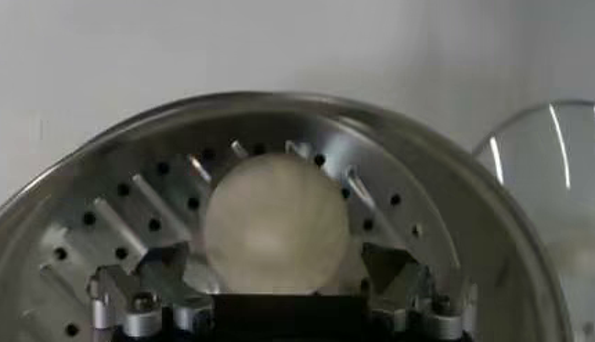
Which is nearest the camera out of the spot at [204, 46] and the spot at [586, 222]?
the spot at [204, 46]

The spot at [133, 247] or the spot at [270, 0], farther from camera?
the spot at [270, 0]

Between the spot at [204, 46] and the spot at [270, 0], how far is it? I need it in m.
0.070 m

Camera-wise, the spot at [256, 150] or the spot at [467, 136], which is closer?
the spot at [256, 150]

If you stretched a string from the spot at [133, 247] straight to the spot at [32, 175], how long would it be? I need it in m.
0.173 m

